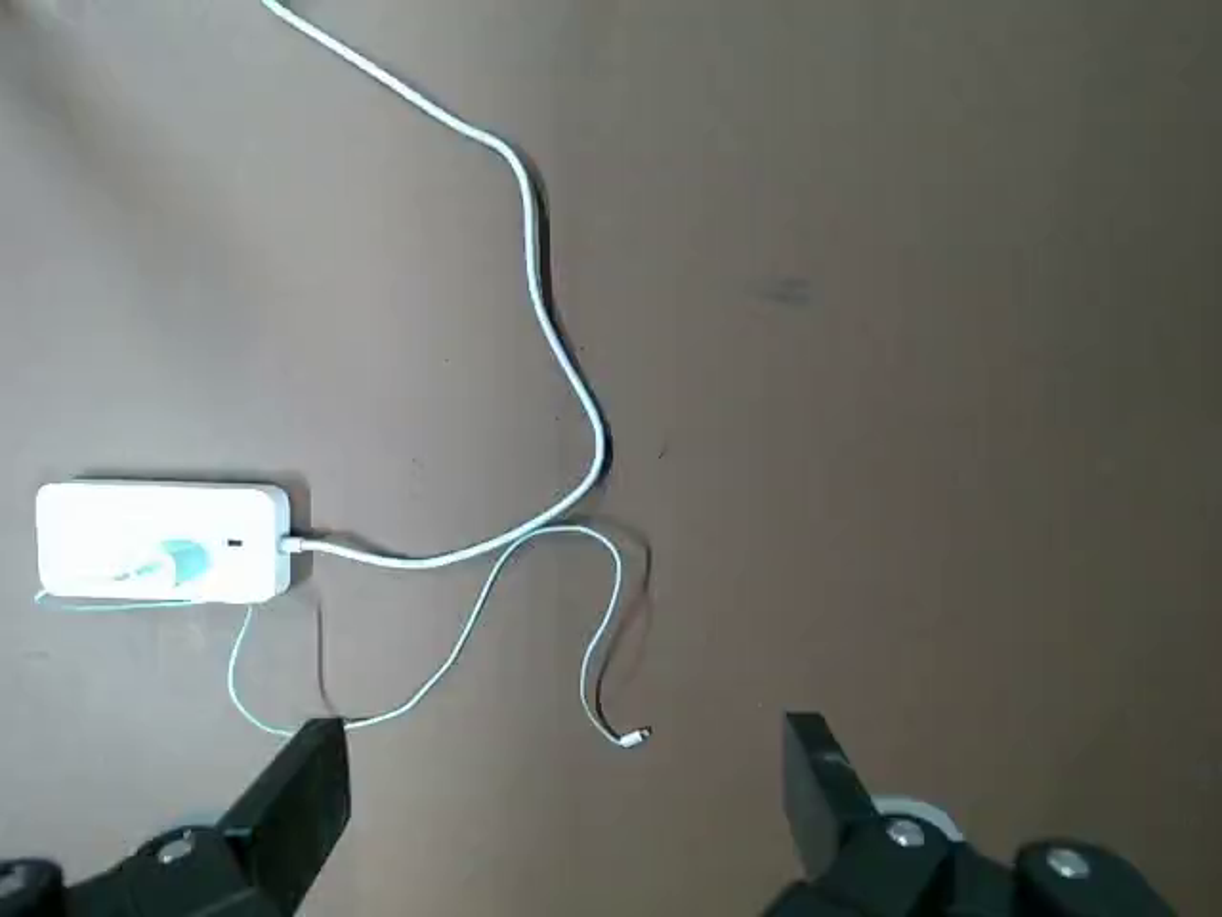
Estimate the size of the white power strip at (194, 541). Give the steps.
Real size ≈ 18.7 cm
Edge pixels: (38, 538), (280, 544)
Size in pixels = √((280 - 38)² + (544 - 538)²) = 242 px
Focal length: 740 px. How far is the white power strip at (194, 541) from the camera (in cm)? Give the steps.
Depth = focal length · real size / size in pixels = 740 · 18.7 / 242 = 57.2 cm
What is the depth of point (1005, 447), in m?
0.571
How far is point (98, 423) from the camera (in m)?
0.575
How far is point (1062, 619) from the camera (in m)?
0.584
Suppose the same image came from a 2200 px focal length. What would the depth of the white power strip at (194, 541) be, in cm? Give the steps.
Depth = focal length · real size / size in pixels = 2200 · 18.7 / 242 = 170.0 cm
